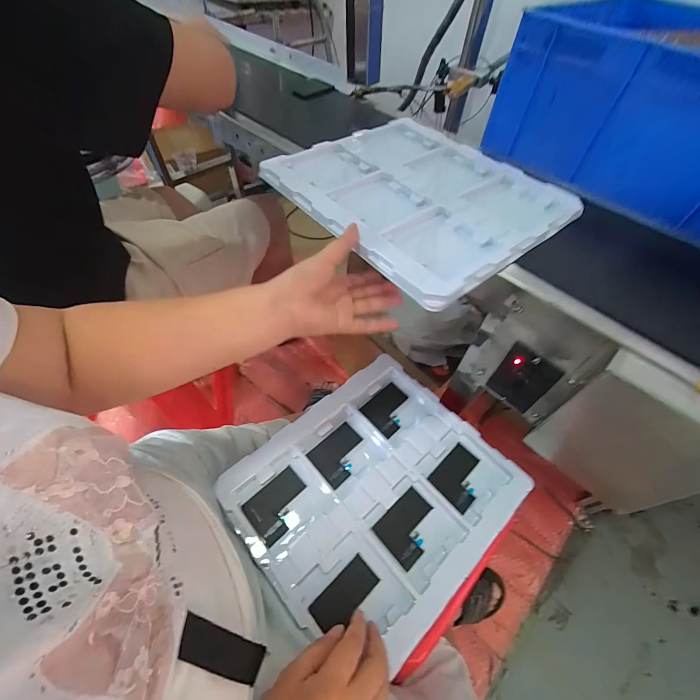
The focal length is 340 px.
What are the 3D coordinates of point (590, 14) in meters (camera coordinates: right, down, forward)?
(0.311, -0.434, 0.435)

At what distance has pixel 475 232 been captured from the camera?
0.375 meters

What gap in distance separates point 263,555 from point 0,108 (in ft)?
1.889

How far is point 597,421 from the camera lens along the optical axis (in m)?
0.537

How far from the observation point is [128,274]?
0.538 metres

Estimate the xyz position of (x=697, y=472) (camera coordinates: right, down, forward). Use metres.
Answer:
(0.490, 0.173, 0.474)

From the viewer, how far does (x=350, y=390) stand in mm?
514

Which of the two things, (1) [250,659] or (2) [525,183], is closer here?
(1) [250,659]

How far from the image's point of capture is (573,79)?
0.511 m

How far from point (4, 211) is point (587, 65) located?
2.757 feet

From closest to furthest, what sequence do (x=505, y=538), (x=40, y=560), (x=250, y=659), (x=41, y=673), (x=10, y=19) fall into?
1. (x=41, y=673)
2. (x=40, y=560)
3. (x=250, y=659)
4. (x=10, y=19)
5. (x=505, y=538)

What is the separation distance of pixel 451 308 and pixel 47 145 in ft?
2.465

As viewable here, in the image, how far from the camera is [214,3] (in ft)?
3.611

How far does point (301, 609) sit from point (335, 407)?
240mm

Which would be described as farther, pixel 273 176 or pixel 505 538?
pixel 505 538

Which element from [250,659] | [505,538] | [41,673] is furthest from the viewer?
[505,538]

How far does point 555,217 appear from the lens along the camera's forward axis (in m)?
0.391

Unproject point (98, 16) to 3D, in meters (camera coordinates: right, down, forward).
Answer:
(-0.272, -0.360, 0.364)

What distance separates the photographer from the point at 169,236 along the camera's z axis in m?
0.602

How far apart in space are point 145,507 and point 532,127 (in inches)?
31.05

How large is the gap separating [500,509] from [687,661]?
81.6 cm

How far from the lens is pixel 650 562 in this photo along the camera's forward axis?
836 mm

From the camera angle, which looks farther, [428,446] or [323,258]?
[428,446]
